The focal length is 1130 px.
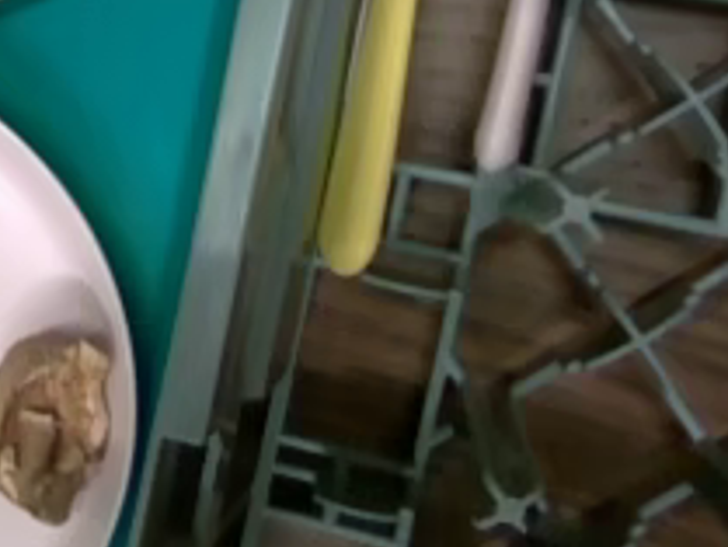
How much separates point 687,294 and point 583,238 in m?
0.03

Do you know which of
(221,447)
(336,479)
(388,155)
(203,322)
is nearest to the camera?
(203,322)

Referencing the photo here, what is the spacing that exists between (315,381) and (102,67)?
0.10m

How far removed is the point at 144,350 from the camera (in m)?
0.30

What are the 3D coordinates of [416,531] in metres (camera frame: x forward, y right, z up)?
(0.292, 0.011, -0.062)

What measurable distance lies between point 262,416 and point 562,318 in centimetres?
7.6

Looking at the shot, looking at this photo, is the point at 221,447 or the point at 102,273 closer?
the point at 221,447

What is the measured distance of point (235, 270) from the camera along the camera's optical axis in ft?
0.65

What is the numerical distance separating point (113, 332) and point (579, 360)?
11.0 centimetres

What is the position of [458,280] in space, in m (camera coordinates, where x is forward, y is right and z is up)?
(0.282, 0.020, -0.001)

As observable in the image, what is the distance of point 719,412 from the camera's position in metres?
0.30

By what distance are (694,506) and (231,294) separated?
14.8 centimetres

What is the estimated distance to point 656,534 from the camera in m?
0.30

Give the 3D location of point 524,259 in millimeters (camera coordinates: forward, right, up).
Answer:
(295, 37, 4)

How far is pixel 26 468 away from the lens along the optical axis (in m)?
0.28

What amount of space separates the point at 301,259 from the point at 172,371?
0.216 ft

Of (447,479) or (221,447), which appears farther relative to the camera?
(447,479)

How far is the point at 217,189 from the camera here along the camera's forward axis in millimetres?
197

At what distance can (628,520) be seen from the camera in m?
0.29

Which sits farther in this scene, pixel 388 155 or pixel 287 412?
pixel 287 412

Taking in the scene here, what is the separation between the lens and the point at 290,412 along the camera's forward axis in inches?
11.79

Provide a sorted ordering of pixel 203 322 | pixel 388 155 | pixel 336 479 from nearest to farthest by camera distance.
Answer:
pixel 203 322, pixel 388 155, pixel 336 479

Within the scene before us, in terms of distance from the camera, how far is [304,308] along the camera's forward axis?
0.28 metres
